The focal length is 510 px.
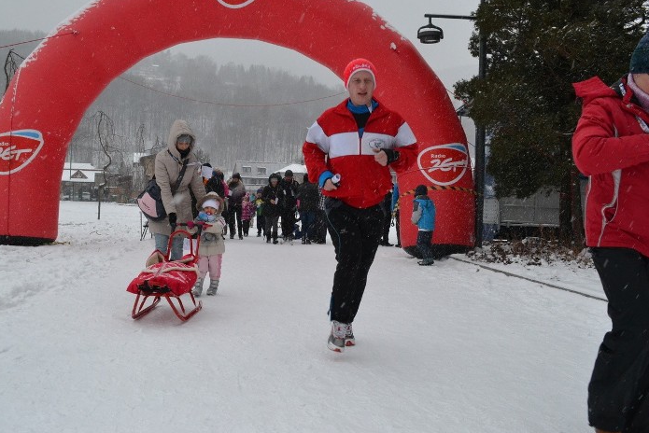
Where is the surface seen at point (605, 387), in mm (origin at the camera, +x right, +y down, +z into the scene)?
(1115, 681, 2084)

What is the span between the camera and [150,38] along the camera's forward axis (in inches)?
386

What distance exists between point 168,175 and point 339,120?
8.29 ft

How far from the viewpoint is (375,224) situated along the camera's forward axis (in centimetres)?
337

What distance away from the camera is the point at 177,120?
5218 millimetres

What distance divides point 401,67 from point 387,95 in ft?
1.90

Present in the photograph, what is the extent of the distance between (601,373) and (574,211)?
25.5ft

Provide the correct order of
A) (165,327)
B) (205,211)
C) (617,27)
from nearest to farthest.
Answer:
(165,327)
(205,211)
(617,27)

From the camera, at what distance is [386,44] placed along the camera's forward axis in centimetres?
970

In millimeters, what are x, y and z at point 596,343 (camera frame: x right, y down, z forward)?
(2034, 956, 3927)

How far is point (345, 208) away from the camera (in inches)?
130

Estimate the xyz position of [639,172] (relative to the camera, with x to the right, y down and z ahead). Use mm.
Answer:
(1263, -179, 2109)

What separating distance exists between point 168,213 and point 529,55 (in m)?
6.73

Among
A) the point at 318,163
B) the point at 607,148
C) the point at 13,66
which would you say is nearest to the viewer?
the point at 607,148

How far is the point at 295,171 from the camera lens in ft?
238

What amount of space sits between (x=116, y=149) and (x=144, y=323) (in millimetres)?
17492

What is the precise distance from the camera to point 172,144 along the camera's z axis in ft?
17.0

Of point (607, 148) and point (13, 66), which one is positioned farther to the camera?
point (13, 66)

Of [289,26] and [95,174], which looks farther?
[95,174]

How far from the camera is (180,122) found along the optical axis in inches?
204

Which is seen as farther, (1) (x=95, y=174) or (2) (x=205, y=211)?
(1) (x=95, y=174)

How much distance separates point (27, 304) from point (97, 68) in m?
6.53

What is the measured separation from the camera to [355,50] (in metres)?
9.75
